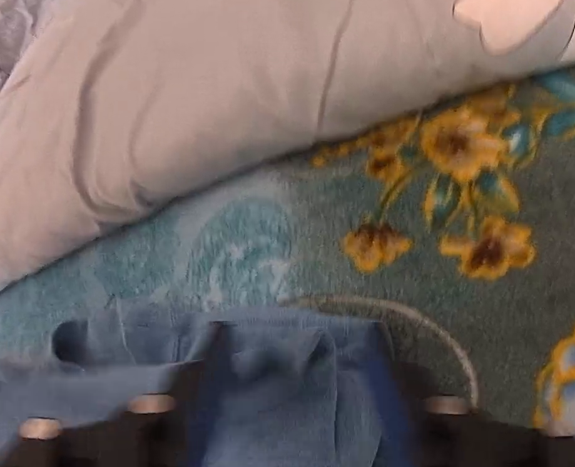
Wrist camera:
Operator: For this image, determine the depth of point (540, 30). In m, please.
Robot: 0.151
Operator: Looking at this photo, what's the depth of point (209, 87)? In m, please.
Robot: 0.255
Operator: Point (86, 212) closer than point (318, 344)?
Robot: No.
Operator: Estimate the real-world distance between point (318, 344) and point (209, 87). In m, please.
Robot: 0.189
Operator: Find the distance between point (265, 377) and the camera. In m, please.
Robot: 0.179
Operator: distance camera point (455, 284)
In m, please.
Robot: 0.189
